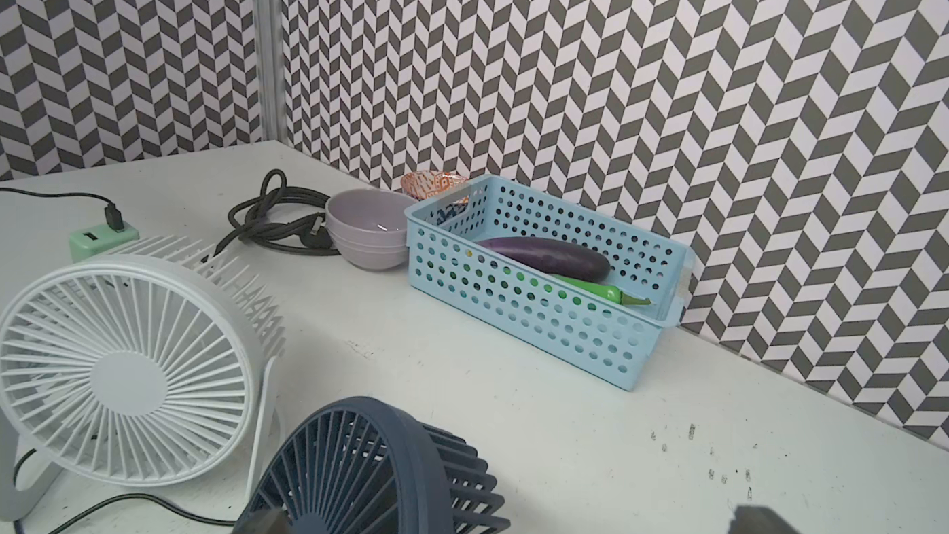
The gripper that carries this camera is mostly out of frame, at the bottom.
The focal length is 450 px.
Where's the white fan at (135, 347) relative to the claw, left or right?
left
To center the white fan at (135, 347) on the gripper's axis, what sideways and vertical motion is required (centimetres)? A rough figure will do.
19 to the left, then 6 down
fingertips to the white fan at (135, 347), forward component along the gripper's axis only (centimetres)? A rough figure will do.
14
